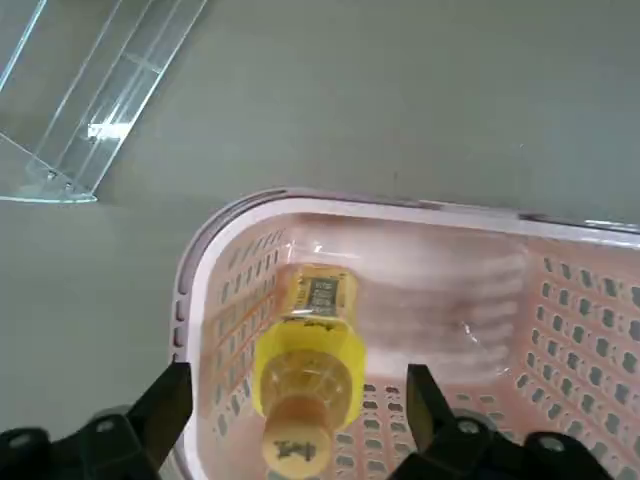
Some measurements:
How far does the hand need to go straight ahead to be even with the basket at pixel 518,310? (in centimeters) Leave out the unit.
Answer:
20.3
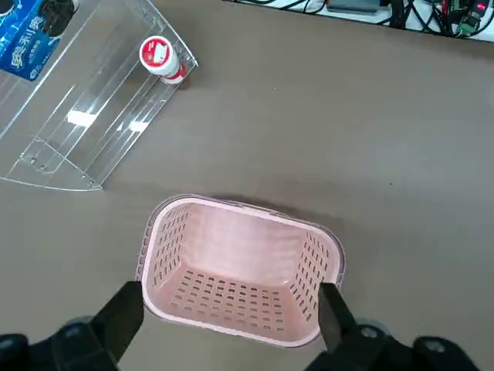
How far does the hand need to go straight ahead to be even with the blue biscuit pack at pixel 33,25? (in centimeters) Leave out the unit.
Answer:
20.7
